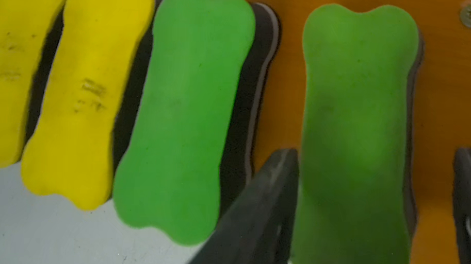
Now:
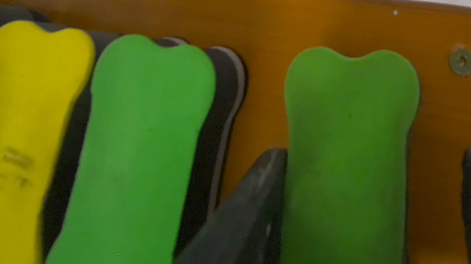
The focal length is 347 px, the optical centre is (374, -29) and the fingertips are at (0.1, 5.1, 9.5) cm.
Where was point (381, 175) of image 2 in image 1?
[386, 110]
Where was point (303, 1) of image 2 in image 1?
out of view
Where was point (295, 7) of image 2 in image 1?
out of view
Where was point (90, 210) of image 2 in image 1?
[151, 129]
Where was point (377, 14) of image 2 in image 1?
out of view
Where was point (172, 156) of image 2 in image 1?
[216, 84]
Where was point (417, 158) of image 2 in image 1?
[418, 98]
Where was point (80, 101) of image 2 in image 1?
[143, 41]
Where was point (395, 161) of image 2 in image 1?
[398, 98]
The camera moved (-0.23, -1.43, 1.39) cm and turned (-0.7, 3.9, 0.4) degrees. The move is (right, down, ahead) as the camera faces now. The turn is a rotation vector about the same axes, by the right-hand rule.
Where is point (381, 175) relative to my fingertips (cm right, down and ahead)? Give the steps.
Same point in image 1: (386, 110)
Lens distortion: small
Corrected for the turn = (386, 110) rotated by (0.7, -3.9, -0.4) degrees = (363, 105)
Disparity in y = 105 − 175 = -70 px
Pixels from centre = 105 − (-29) = 134 px
Depth = (focal length × move down − pixels from centre × move ahead) / disparity = (347 × (-1.43) − 134 × 1.39) / (-70) = (-496.21 − 186.26) / (-70) = -682.47 / (-70) = 9.7 cm
Right of the camera ≈ 0.2 cm
Down from the camera ≈ 5.4 cm
From the fingertips = (right, down, depth) − fingertips = (0.2, 5.4, 9.7) − (0.1, 5.1, 9.5) = (0.1, 0.3, 0.2) cm
If I closed now, would that point be between the fingertips? yes
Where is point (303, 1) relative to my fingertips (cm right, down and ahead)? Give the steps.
Same point in image 1: out of view, so can't triangulate
Depth by eye ≈ 12.4 cm
Right of the camera = (x − centre x) × depth / focal length = (303 − 374) × 12.4 / 347 = -2.5 cm
Down from the camera = (y − centre y) × depth / focal length = (1 − (-29)) × 12.4 / 347 = 1.1 cm
From the fingertips = (right, down, depth) − fingertips = (-2.5, 1.1, 12.4) − (0.1, 5.1, 9.5) = (-2.6, -4.0, 2.9) cm
If I closed now, would that point be between the fingertips? no
